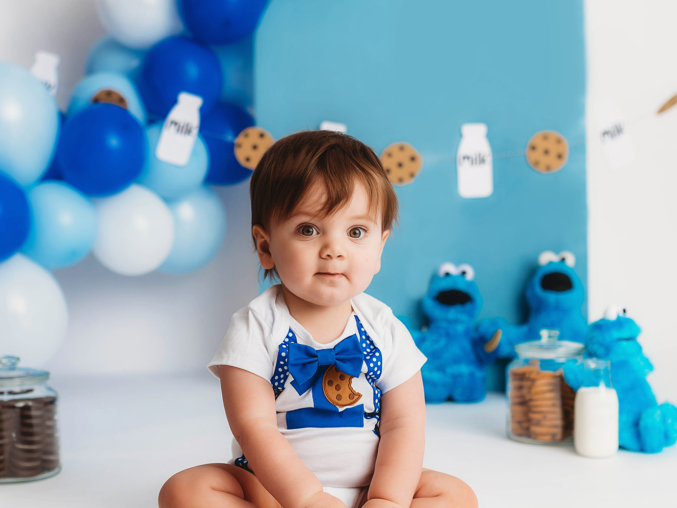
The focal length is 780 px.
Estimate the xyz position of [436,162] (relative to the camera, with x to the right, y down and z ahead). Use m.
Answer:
(0.27, -0.25, 2.11)

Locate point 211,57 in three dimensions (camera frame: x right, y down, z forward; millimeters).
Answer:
(-350, -538, 2153)

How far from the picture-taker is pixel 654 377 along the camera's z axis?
7.05 ft

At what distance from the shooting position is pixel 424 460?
1.46 meters

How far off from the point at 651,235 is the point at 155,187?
4.75ft

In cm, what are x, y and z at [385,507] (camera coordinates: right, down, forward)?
(6, 30, 92)

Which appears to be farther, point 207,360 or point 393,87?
point 207,360

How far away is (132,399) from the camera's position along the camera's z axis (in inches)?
81.5

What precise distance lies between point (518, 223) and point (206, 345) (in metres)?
1.08

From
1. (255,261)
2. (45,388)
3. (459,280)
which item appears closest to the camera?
(45,388)

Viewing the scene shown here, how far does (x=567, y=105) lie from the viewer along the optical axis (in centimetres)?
209

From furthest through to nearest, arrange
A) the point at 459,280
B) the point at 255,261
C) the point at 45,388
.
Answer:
the point at 255,261 → the point at 459,280 → the point at 45,388

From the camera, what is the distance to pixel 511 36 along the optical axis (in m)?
2.10

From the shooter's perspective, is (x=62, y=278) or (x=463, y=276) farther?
(x=62, y=278)

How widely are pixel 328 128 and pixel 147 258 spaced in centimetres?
63

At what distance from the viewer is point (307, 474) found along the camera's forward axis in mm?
914

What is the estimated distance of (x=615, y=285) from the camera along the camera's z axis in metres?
2.32

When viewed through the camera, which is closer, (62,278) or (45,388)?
(45,388)

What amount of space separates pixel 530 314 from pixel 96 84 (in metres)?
1.30

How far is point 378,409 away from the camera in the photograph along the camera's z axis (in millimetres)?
1068

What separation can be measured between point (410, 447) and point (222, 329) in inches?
61.6

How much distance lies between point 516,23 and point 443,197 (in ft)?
1.63

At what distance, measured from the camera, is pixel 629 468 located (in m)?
1.39
